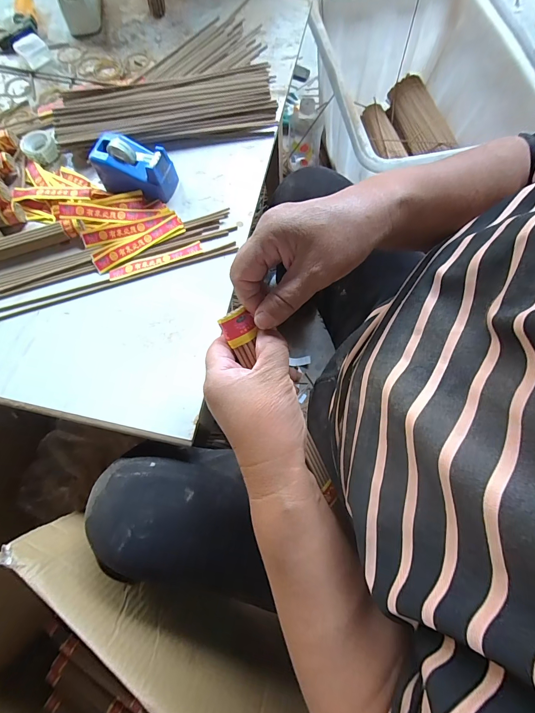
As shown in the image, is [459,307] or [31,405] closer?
[459,307]

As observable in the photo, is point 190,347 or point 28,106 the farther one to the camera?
point 28,106

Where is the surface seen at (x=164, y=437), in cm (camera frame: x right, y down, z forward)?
(-11.5, 9.1, 35.5)

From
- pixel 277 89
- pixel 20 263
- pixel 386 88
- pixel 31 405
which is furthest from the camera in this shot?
pixel 386 88

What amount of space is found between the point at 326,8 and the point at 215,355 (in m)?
1.02

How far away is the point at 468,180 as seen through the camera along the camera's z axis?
240mm

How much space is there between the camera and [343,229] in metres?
0.20

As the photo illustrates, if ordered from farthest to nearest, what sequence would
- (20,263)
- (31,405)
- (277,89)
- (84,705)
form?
(84,705) → (277,89) → (20,263) → (31,405)

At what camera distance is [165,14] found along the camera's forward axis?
1.863 ft

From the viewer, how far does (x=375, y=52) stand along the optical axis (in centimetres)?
89.0

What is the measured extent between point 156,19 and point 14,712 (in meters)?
1.19

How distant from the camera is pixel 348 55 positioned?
0.88m

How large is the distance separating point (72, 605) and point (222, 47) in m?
0.81

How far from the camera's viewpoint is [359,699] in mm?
186

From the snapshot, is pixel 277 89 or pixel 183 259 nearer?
pixel 183 259

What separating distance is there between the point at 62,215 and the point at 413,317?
1.440ft

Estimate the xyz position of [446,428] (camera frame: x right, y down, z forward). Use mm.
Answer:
(86, 35, 158)

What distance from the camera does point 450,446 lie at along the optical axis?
0.15m

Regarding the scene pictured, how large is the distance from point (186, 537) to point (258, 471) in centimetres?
17.0

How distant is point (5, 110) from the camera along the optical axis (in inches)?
20.01

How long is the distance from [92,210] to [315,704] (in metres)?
0.53

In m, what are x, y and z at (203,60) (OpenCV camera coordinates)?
(-0.103, -0.469, 0.507)

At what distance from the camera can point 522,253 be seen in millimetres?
167
